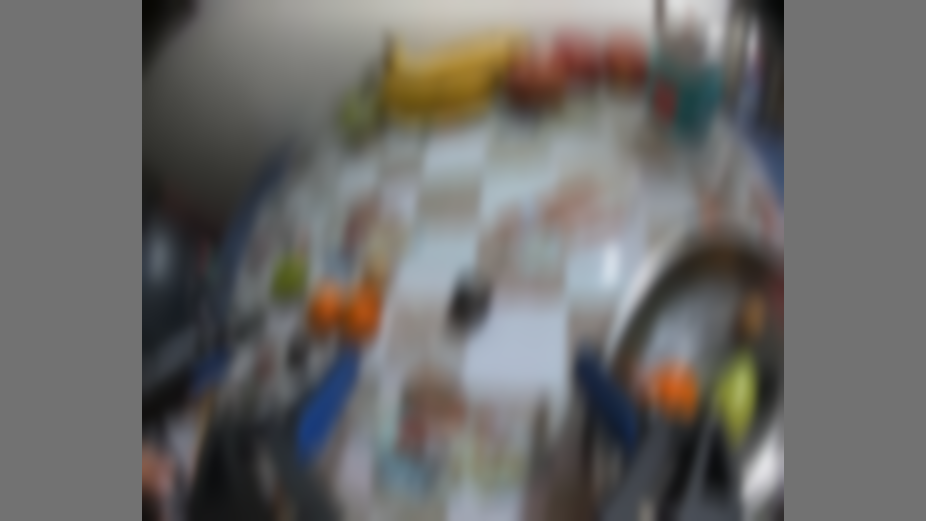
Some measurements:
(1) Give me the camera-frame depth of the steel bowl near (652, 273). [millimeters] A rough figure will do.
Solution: 118
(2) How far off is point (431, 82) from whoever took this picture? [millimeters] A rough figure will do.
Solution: 260
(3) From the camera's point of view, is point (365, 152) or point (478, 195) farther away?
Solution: point (365, 152)
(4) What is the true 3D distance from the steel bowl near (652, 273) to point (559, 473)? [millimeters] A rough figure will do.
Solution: 136
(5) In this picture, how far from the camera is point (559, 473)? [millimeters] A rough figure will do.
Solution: 109
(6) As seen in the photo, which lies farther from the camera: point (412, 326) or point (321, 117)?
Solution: point (321, 117)
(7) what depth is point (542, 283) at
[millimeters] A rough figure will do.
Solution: 171
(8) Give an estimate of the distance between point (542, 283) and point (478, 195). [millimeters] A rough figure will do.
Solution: 100
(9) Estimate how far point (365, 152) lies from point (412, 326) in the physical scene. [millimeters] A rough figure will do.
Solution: 266
